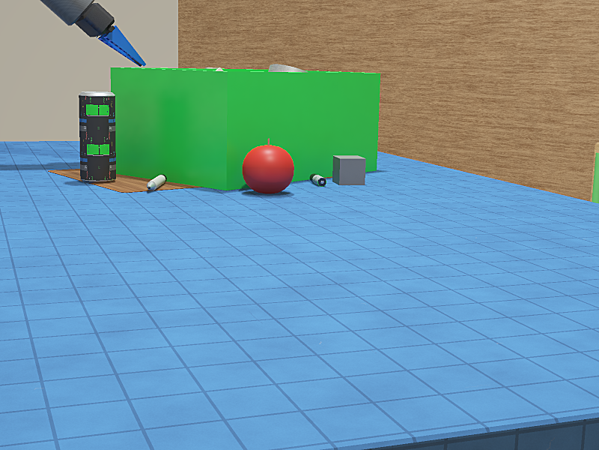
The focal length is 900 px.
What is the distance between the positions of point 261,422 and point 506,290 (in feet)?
1.17

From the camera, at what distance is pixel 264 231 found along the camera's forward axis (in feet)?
3.31

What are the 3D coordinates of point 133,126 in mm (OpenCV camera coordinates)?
(-261, -155, 1423)

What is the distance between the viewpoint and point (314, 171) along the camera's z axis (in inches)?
57.59

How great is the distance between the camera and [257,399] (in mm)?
509

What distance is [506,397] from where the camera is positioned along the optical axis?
52.1cm

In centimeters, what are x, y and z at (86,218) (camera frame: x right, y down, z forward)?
(-25.0, -0.7, 106.1)

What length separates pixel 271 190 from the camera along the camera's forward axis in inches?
50.04

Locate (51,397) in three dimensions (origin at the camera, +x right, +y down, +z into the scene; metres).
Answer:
(-0.139, 0.096, 0.505)

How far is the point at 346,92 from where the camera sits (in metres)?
1.50

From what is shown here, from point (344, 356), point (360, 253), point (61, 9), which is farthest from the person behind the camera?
point (61, 9)

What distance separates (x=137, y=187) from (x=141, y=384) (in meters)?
0.81

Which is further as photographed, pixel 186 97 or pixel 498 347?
pixel 186 97

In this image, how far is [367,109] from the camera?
1.55m

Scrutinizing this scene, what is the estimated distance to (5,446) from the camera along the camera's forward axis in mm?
440

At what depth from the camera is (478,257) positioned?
899 mm

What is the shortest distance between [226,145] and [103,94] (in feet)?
0.66

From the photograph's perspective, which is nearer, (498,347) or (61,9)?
(498,347)

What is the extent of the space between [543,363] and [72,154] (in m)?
1.33

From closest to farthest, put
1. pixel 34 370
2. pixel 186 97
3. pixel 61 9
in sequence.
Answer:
pixel 34 370, pixel 186 97, pixel 61 9

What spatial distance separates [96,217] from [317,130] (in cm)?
48.9

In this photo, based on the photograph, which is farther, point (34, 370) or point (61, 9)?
point (61, 9)

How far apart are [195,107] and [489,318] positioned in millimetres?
750
